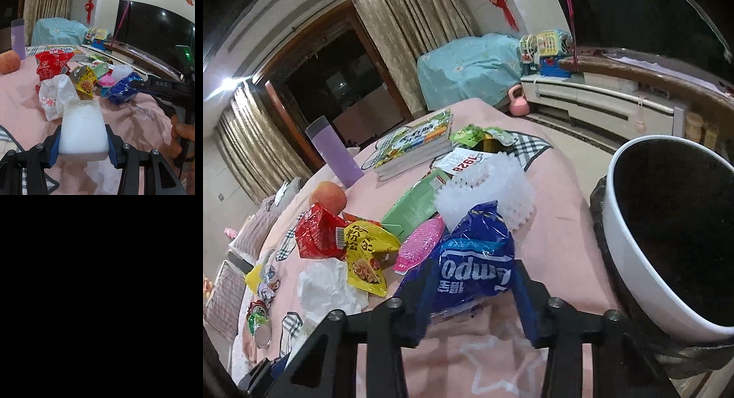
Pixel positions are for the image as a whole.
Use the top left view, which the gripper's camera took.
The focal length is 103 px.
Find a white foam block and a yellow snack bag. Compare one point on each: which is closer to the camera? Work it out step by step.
White foam block: at (82, 124), depth: about 10.9 cm
Yellow snack bag: at (85, 79), depth: about 21.5 cm
Compare the depths: 10.9 < 21.5
Answer: white foam block
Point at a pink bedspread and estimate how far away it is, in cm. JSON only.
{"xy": [4, 99], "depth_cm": 19.0}
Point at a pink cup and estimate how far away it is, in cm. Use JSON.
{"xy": [106, 81], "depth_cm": 24.1}
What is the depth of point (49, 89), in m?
0.168
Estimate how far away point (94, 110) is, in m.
0.128
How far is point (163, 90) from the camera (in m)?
0.119
